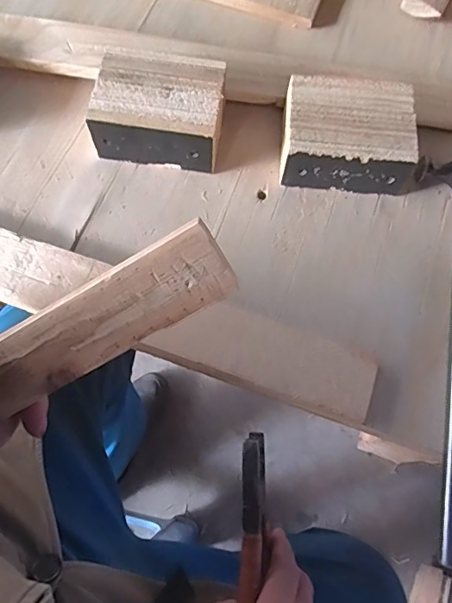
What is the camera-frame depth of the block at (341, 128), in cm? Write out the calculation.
Edge pixels: (283, 134), (417, 134)
Physical size across the view ≈ 13.2 cm
Size in pixels = 417 - 283 = 134 px
Focal length ≈ 480 px
Distance from the camera = focal length * physical size / size in pixels = 480 * 13.2 / 134 = 47.3 cm
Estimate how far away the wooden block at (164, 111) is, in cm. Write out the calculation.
Edge pixels: (89, 100), (221, 118)
Physical size across the view ≈ 13.3 cm
Size in pixels = sqrt((221 - 89)^2 + (118 - 100)^2) = 133 px
Distance from the camera = focal length * physical size / size in pixels = 480 * 13.3 / 133 = 48.0 cm
